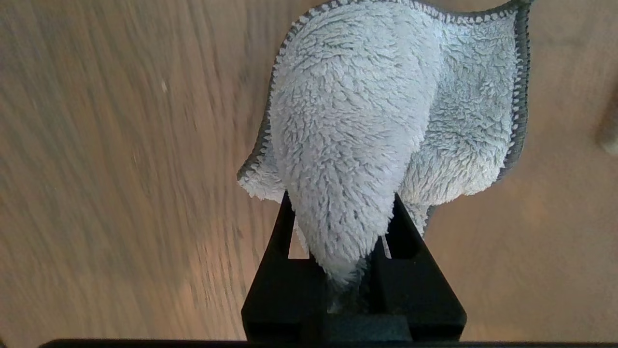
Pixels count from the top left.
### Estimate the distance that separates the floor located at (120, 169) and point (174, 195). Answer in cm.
3.0 cm

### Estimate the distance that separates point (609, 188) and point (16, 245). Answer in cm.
35.0 cm

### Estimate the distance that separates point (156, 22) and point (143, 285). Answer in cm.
16.6 cm

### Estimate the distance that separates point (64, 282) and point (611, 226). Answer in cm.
35.0 cm

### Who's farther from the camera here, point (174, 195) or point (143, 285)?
point (143, 285)

